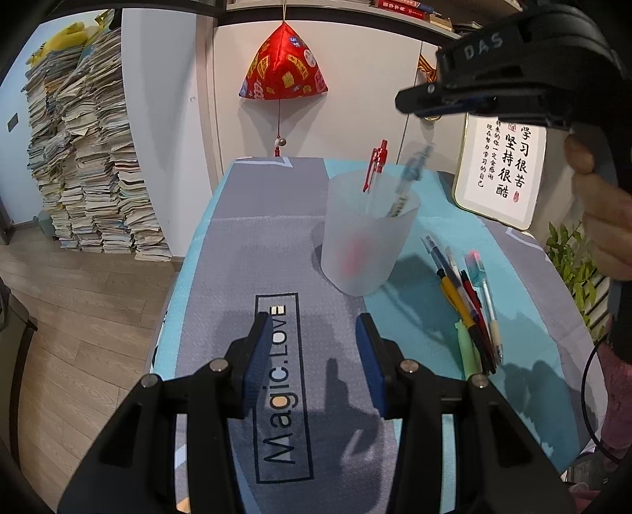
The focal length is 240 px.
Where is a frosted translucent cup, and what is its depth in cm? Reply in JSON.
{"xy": [363, 245], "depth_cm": 18.2}
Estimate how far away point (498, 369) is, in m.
0.172
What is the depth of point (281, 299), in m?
0.219
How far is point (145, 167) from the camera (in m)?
0.548
